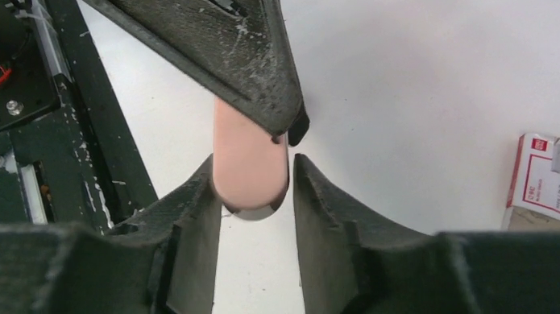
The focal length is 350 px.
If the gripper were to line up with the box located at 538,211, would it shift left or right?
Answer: right
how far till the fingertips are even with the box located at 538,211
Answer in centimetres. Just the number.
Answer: 2.4
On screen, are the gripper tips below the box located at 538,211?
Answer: no
